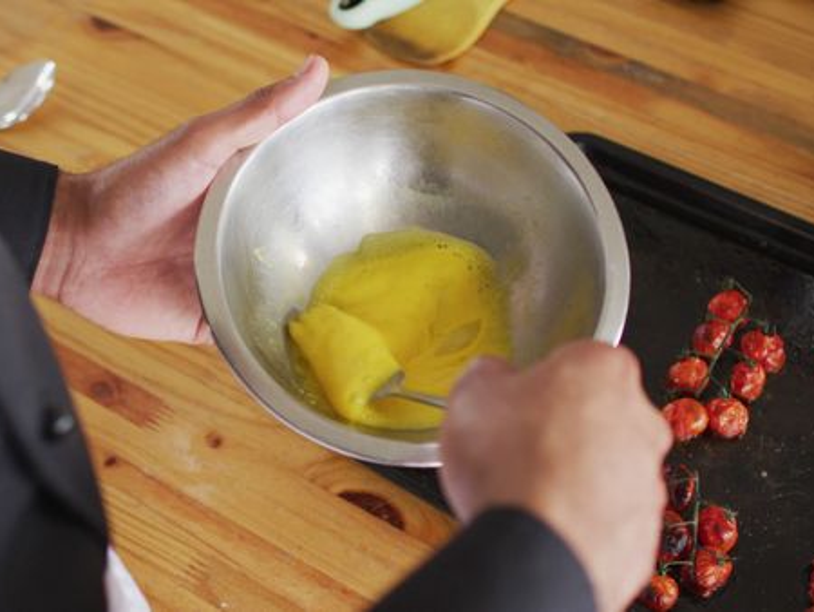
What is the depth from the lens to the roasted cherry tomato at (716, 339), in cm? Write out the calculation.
Edges: (719, 319), (706, 358)
True size across the line of sight ≈ 3.1 cm
Size in pixels = √((719 − 706)² + (358 − 319)²) = 41 px
Focal length ≈ 1100 px
Distance = focal length × true size / size in pixels = 1100 × 3.1 / 41 = 83.2 cm
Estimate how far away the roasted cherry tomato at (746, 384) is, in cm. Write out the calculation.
Edges: (749, 360), (749, 402)
True size across the line of sight ≈ 3.1 cm
Size in pixels = 402 − 360 = 42 px
Distance = focal length × true size / size in pixels = 1100 × 3.1 / 42 = 81.2 cm
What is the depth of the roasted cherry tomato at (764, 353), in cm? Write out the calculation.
Edges: (741, 334), (784, 364)
True size across the line of sight ≈ 3.9 cm
Size in pixels = √((784 − 741)² + (364 − 334)²) = 52 px
Distance = focal length × true size / size in pixels = 1100 × 3.9 / 52 = 82.5 cm
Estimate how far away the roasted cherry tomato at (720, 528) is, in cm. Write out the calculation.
Edges: (718, 505), (718, 551)
True size across the line of sight ≈ 3.1 cm
Size in pixels = 551 − 505 = 46 px
Distance = focal length × true size / size in pixels = 1100 × 3.1 / 46 = 74.1 cm
